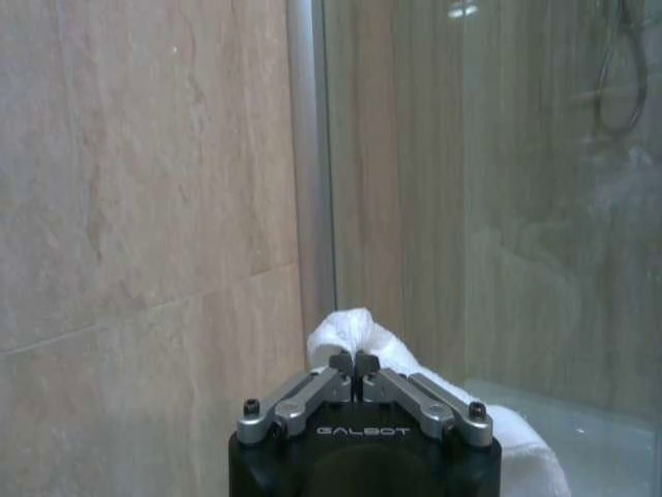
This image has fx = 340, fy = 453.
Please verify whether the lens is less than 40 inches from pixel x=321, y=231.
Yes.
Tell me the distance between the camera and pixel x=379, y=283. Answer in inches.
In this image, the depth of pixel x=379, y=283 is roughly 26.7 inches.
In terms of distance from the camera, does pixel x=292, y=411 exceed pixel x=311, y=211?
No.
Which is farther away in this picture, pixel x=114, y=171 or pixel x=535, y=251?
Given pixel x=114, y=171 and pixel x=535, y=251, the farther one from the lens is pixel x=535, y=251.
